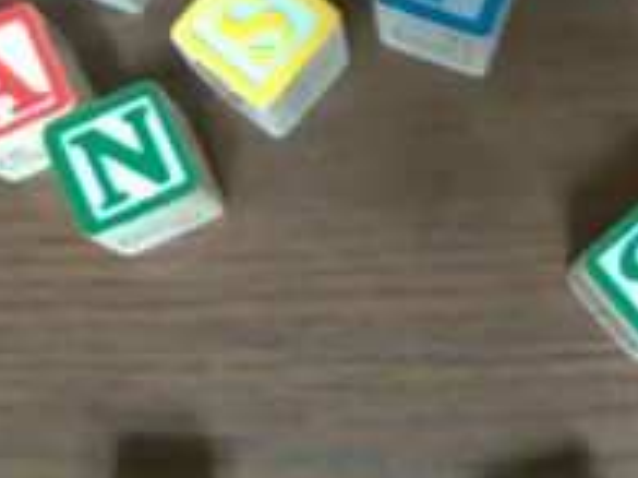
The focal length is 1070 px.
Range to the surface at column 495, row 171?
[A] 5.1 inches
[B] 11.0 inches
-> B
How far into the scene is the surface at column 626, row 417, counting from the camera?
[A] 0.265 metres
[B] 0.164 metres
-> A
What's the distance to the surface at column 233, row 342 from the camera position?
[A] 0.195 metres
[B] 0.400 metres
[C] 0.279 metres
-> C
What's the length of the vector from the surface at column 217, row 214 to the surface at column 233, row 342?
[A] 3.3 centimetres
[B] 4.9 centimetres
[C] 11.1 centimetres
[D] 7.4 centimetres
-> A
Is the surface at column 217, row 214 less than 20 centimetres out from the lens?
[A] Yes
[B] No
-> B
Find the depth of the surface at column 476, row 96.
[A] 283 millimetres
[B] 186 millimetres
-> A
